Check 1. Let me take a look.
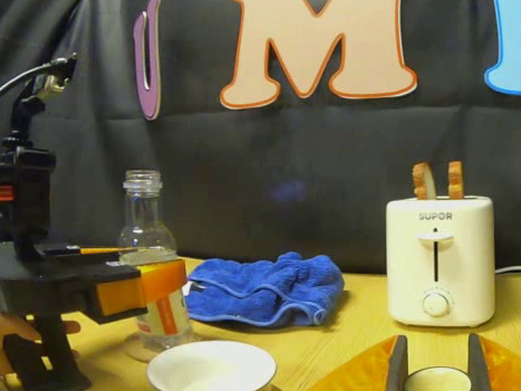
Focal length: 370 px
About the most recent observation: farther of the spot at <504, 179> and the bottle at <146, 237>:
The spot at <504, 179>
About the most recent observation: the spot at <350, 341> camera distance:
38 centimeters
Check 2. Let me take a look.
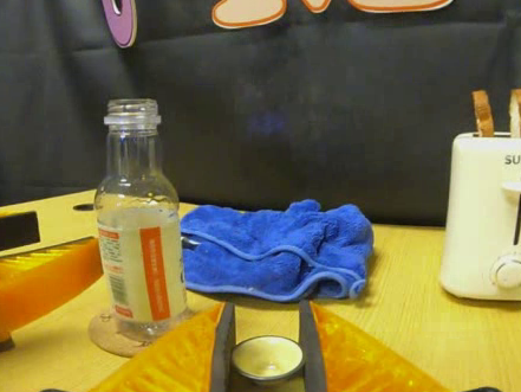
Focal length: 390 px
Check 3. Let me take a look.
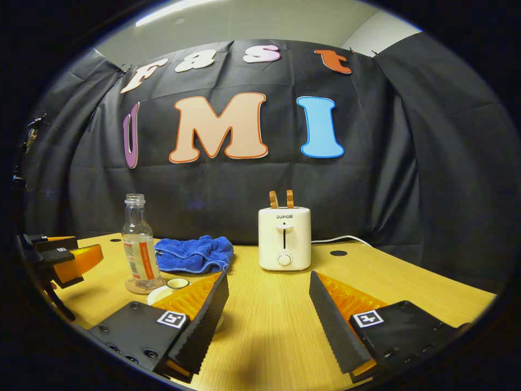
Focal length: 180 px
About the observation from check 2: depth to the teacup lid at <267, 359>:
12 centimeters
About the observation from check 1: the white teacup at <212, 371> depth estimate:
23 centimeters
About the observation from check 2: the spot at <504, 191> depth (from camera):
28 centimeters
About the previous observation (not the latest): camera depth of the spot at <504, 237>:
29 centimeters
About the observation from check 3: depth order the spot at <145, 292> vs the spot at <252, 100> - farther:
The spot at <252, 100>
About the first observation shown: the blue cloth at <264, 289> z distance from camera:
46 centimeters
